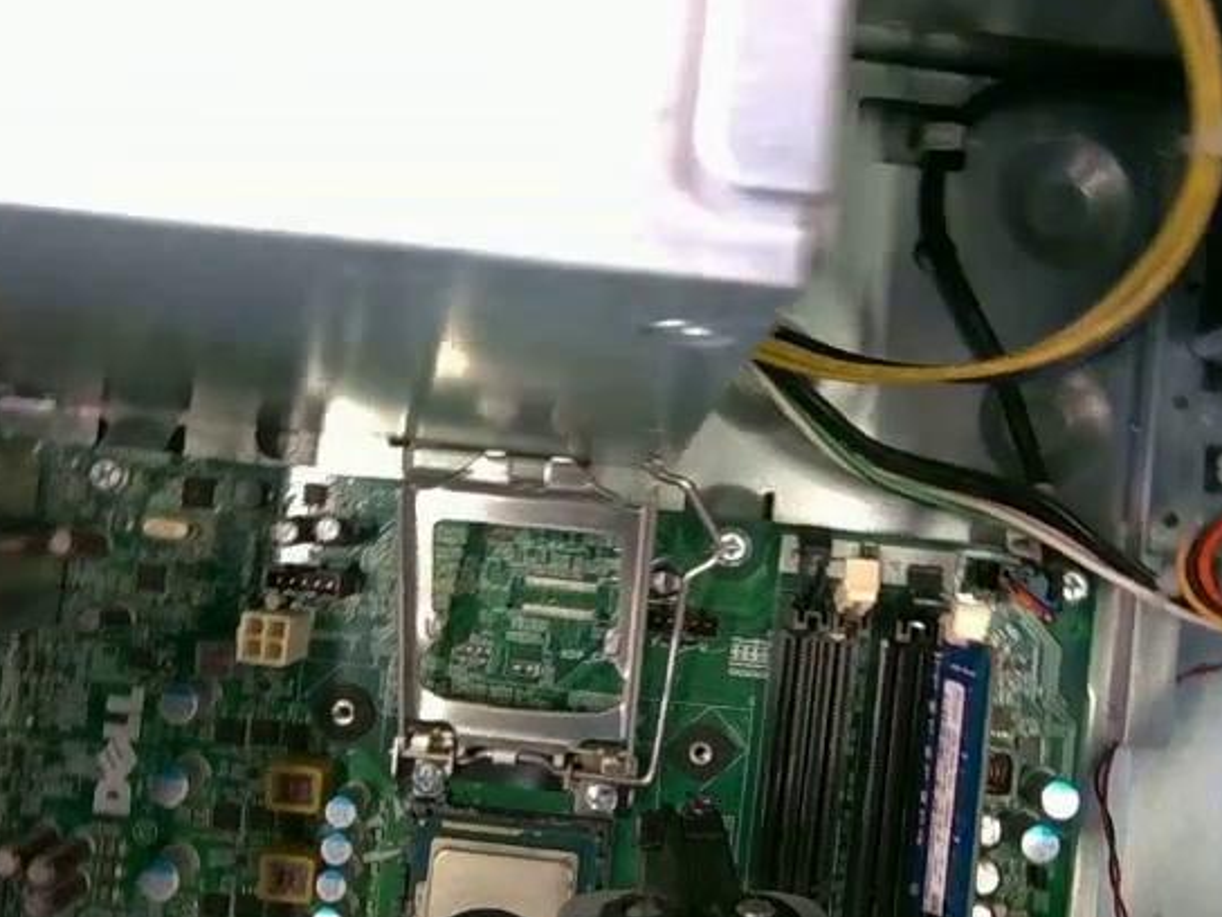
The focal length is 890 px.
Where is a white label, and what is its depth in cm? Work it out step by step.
Pixel: (124, 709)
Endpoints: (110, 814), (125, 695)
Span in the image = sqrt((125 - 110)^2 + (814 - 695)^2) = 120 px
True span ≈ 2.5 cm
Depth = focal length * true span / span in the image = 890 * 2.5 / 120 = 18.5 cm
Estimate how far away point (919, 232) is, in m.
0.20
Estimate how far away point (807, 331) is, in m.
0.20
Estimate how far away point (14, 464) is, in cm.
18.0
